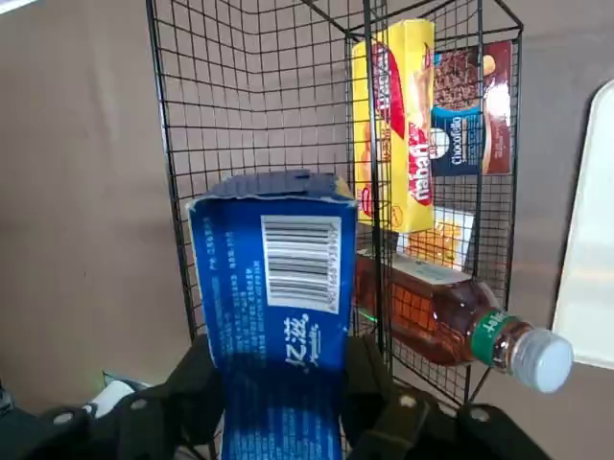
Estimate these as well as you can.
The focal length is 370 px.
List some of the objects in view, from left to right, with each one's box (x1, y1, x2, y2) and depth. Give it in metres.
black wire basket: [147, 0, 523, 405]; 0.660 m
yellow box: [352, 19, 435, 233]; 0.340 m
brown plastic bottle: [355, 254, 573, 392]; 0.302 m
white orange snack package: [397, 207, 474, 271]; 0.523 m
white tray: [553, 80, 614, 368]; 0.512 m

